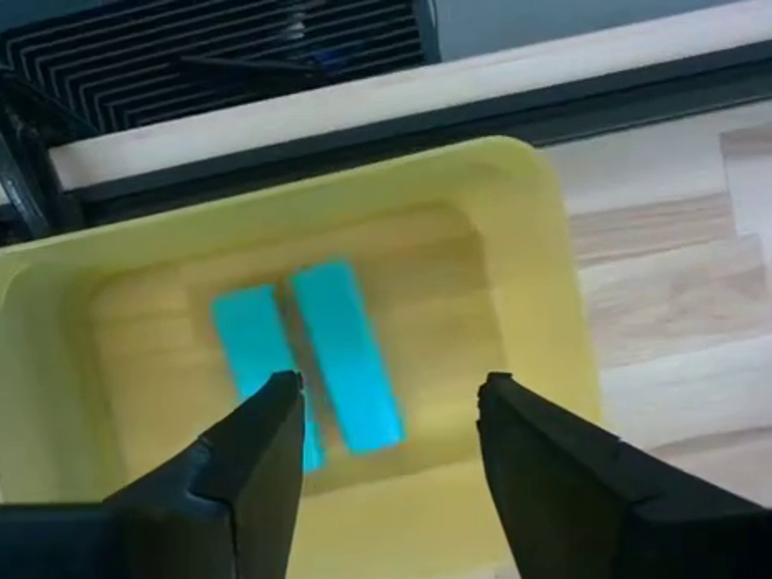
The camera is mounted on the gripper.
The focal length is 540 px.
(1) how far is the yellow tray at [28, 314] off the gripper centerline, left or right?
Solution: Left: 12.3 cm
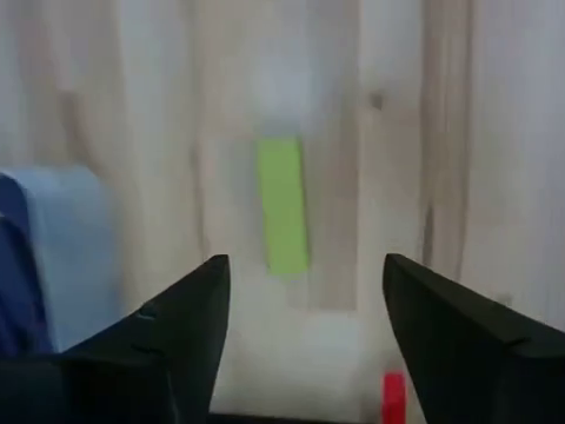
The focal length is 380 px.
(2) how far is the yellow-green block off the gripper centerline, left or right?
Solution: Left: 1.0 cm
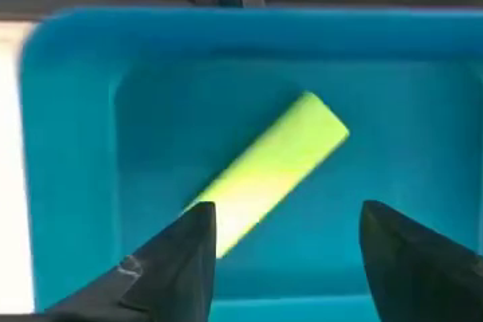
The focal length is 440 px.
(3) how far is the yellow-green block off the gripper centerline, left or right?
Solution: Left: 0.4 cm
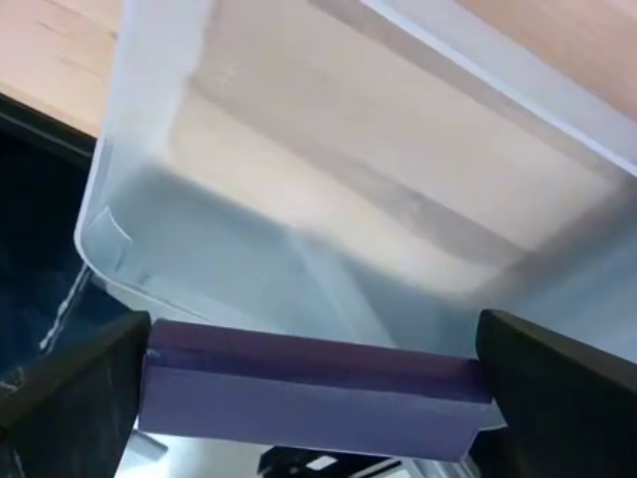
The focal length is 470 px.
(4) how far is the purple block off the gripper centerline, left or right?
Solution: Left: 0.4 cm
